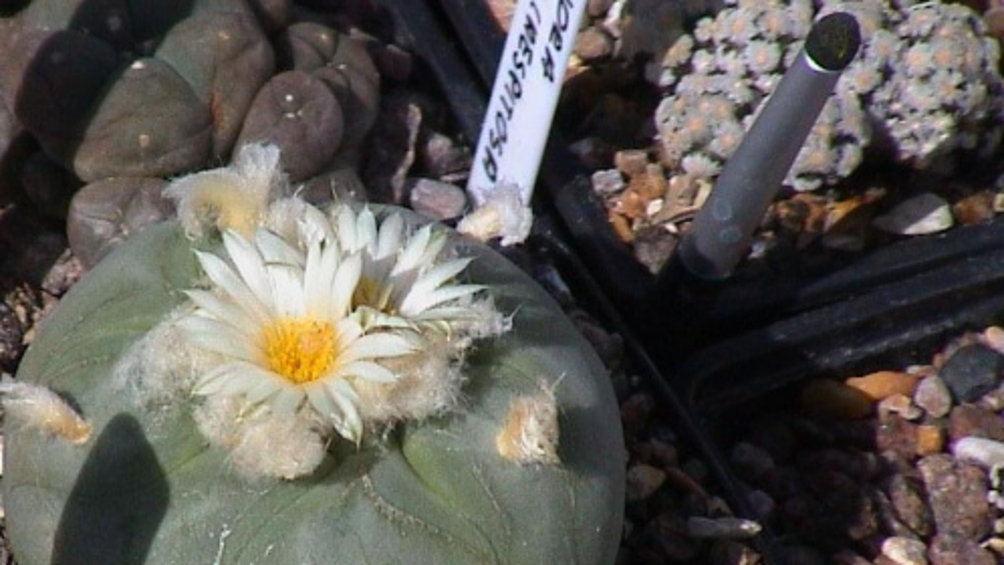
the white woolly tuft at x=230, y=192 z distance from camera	30 cm
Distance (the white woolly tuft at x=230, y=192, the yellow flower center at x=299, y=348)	3 cm
